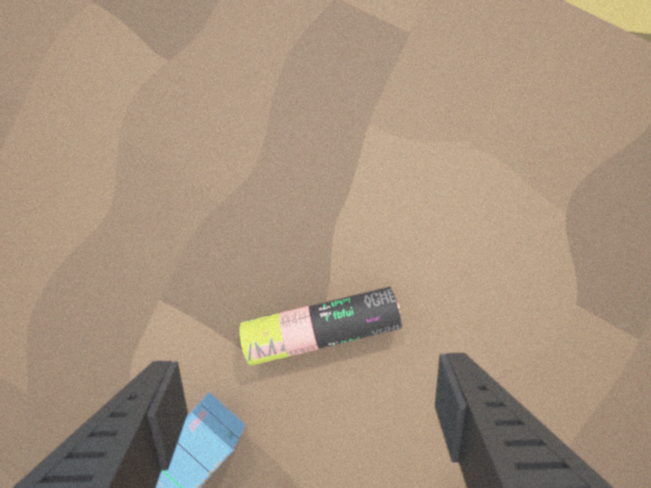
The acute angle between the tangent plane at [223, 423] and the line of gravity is 0 deg.
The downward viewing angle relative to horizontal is 89 deg.
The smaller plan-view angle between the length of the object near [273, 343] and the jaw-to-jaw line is 12 deg.
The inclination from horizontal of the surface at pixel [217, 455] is 0 deg.
